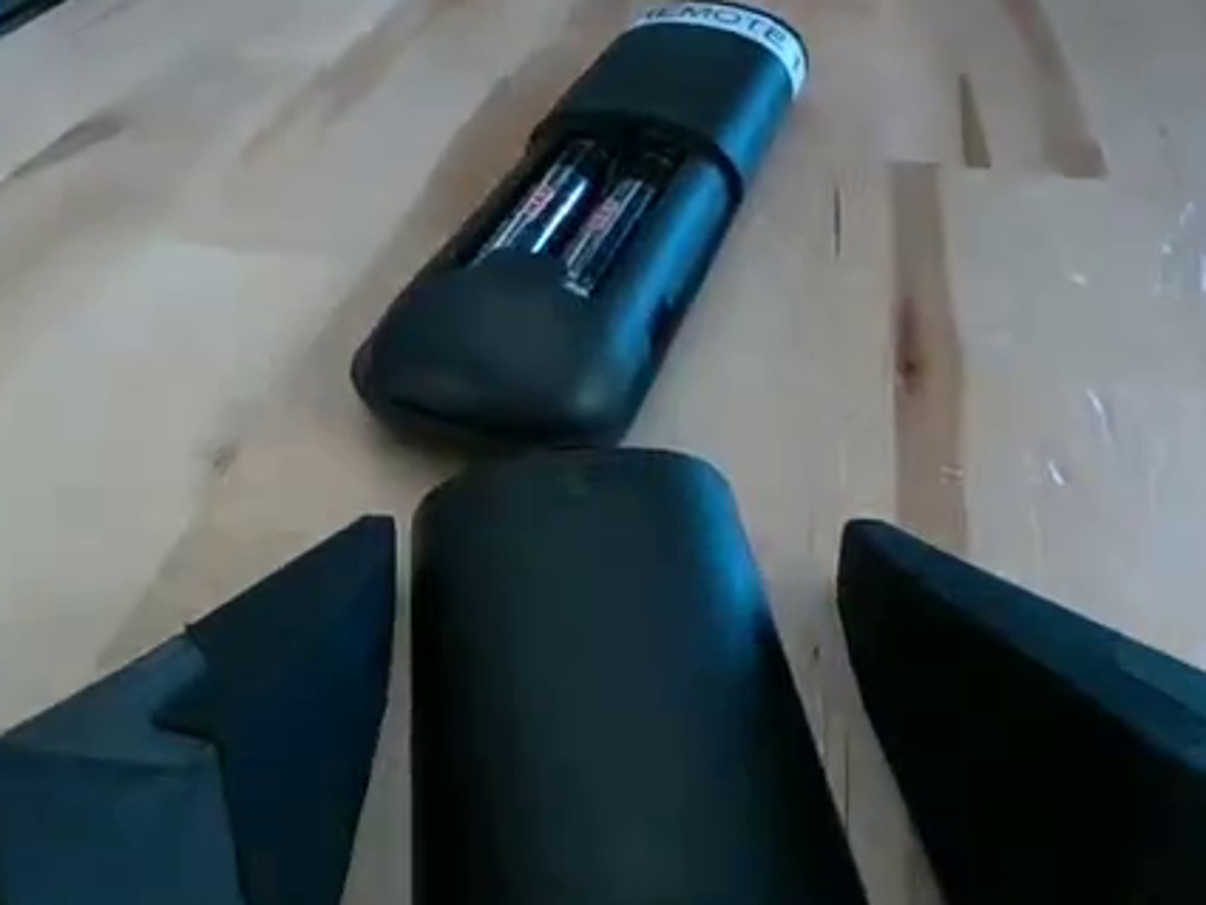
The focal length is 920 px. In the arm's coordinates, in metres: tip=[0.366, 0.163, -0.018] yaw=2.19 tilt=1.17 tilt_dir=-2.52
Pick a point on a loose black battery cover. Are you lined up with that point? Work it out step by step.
Loose black battery cover: pixel (597, 648)
Spot straight below the gripper: (645, 566)
Gap right in the picture ≈ -0.007 m
Gap up in the picture ≈ -0.016 m
Picture right, in the arm's axes = (cos(yaw), sin(yaw)) = (cos(2.19), sin(2.19)) = (-0.580, 0.814)
Picture up, in the arm's axes = (-sin(yaw), cos(yaw)) = (-0.814, -0.580)
Move = gap right × picture right + gap up × picture up = -0.007 × (-0.580, 0.814) + (-0.016) × (-0.814, -0.580) = (0.017, 0.004) m
Goal = tip + move = (0.366, 0.163) + (0.017, 0.004) = (0.383, 0.167) m
Distance to move = √(0.017² + 0.004²) = 0.017 m
Lined up (within 0.02 m)? 0.017 < 0.02, so yes
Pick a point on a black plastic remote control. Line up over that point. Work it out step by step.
Black plastic remote control: pixel (597, 231)
Spot straight below the gripper: (645, 566)
Gap right in the picture ≈ -0.005 m
Gap up in the picture ≈ 0.055 m
Picture right, in the arm's axes = (cos(yaw), sin(yaw)) = (cos(2.19), sin(2.19)) = (-0.580, 0.814)
Picture up, in the arm's axes = (-sin(yaw), cos(yaw)) = (-0.814, -0.580)
Move = gap right × picture right + gap up × picture up = -0.005 × (-0.580, 0.814) + 0.055 × (-0.814, -0.580) = (-0.042, -0.036) m
Goal = tip + move = (0.366, 0.163) + (-0.042, -0.036) = (0.324, 0.127) m
Distance to move = √((-0.042)² + (-0.036)²) = 0.055 m
Lined up already (within 0.02 m)? 0.055 ≥ 0.02, so no
